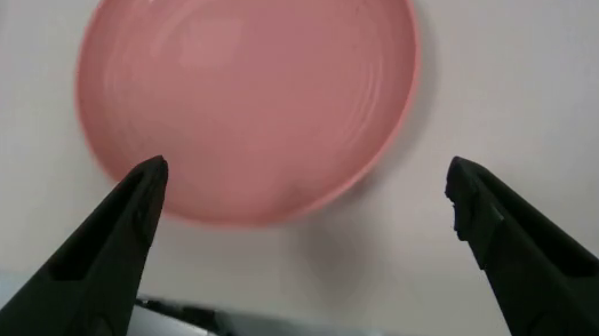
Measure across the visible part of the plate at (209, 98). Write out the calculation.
Actual size ≈ 16.4 cm
Opposite edges: (76, 98), (409, 98)
Size in pixels = 409 − 76 = 333 px
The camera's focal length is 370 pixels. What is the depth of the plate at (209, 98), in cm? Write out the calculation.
Distance = focal length × actual size / size in pixels = 370 × 16.4 / 333 = 18.2 cm
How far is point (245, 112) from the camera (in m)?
0.194
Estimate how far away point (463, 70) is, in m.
0.182
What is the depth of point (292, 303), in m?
0.165
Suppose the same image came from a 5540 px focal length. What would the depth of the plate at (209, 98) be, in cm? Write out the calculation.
Distance = focal length × actual size / size in pixels = 5540 × 16.4 / 333 = 272.8 cm
